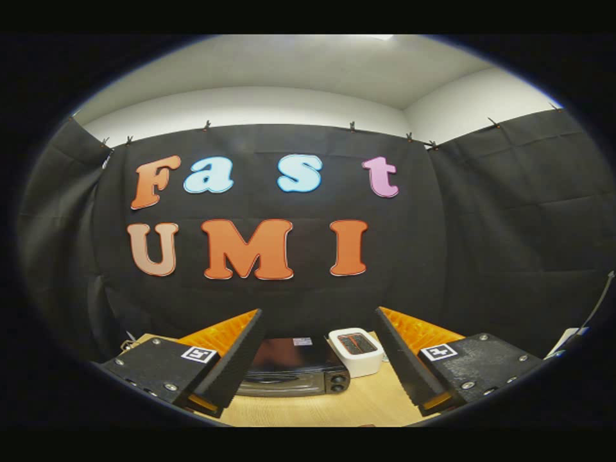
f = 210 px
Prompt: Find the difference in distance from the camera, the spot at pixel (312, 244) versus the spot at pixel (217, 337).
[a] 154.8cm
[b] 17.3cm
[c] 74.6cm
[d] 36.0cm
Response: [c]

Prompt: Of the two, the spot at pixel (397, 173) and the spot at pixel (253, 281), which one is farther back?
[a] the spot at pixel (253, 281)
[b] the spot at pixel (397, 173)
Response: [b]

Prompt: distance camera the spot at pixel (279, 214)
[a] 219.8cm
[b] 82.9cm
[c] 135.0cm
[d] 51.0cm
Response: [b]

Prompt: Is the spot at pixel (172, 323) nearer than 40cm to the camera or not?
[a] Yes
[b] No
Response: [b]

